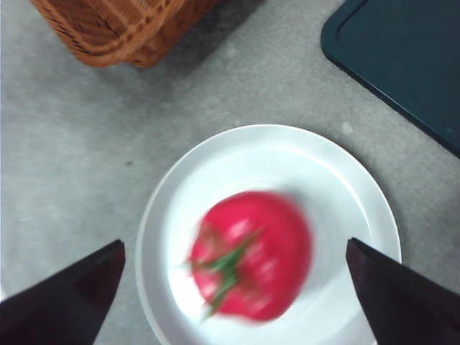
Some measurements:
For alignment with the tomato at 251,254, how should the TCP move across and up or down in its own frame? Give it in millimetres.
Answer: The alignment correction needed for the tomato at 251,254 in the end effector's frame is 8 mm to the right and 36 mm down.
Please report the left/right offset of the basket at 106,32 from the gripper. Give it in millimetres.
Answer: Roughly 124 mm to the left for the basket at 106,32.
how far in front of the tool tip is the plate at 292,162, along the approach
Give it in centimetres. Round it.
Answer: About 13 cm, forward only.
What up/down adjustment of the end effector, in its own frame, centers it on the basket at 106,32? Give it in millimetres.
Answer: The up/down move of the end effector in its own frame that lines it up with the basket at 106,32 is 83 mm up.
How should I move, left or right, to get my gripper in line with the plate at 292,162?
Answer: I'm going with right.
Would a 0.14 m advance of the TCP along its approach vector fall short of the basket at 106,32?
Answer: Yes.
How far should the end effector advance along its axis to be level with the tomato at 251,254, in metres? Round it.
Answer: Approx. 0.05 m.
